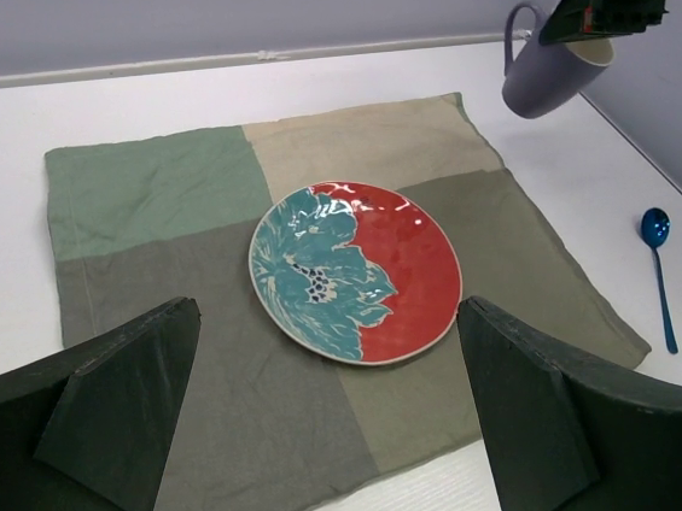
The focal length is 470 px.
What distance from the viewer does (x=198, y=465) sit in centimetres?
35.5

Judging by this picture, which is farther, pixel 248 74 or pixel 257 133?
pixel 248 74

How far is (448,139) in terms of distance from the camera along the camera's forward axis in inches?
24.91

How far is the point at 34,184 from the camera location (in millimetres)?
475

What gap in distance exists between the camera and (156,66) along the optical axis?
2.030 feet

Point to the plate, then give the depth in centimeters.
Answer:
[356, 271], 48.1 centimeters

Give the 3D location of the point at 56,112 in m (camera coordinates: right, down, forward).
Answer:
(-0.325, -0.163, 0.537)

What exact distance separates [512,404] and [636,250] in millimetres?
597

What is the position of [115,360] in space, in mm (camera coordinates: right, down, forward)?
(-46, 22, 97)

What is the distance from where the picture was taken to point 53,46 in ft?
1.848

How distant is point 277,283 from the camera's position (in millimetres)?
450

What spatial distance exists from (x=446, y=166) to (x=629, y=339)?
0.939 feet

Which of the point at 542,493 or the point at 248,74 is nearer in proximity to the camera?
the point at 542,493

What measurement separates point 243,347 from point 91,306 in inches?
5.37

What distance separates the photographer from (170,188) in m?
0.496

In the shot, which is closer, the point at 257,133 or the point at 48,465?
the point at 48,465

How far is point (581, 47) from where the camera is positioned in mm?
457

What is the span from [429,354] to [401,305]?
55 mm
